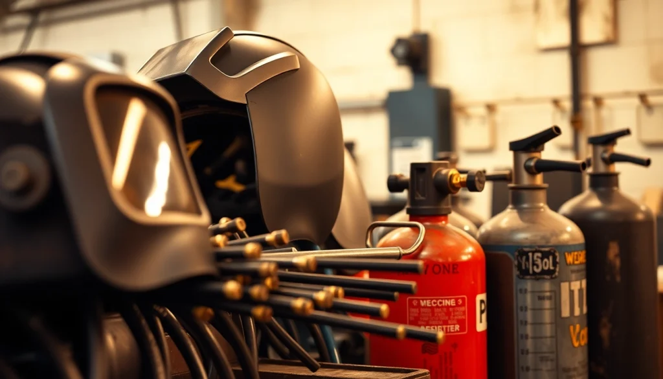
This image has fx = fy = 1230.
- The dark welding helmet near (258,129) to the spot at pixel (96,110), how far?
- 44 cm
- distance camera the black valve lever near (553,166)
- 181 cm
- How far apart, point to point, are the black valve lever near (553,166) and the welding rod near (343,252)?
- 48 cm
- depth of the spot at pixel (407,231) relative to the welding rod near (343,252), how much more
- 27 cm
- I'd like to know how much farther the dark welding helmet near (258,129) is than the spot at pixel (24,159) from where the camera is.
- 45 cm
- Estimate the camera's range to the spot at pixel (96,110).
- 116 cm
